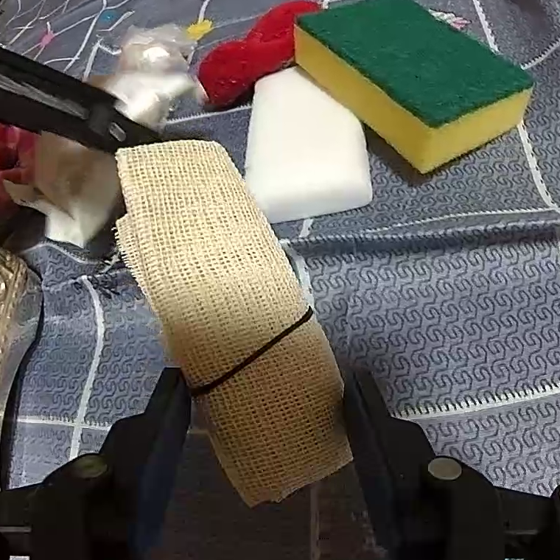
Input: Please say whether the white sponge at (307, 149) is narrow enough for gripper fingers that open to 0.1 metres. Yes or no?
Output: yes
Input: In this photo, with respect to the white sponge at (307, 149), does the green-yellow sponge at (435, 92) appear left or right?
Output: right
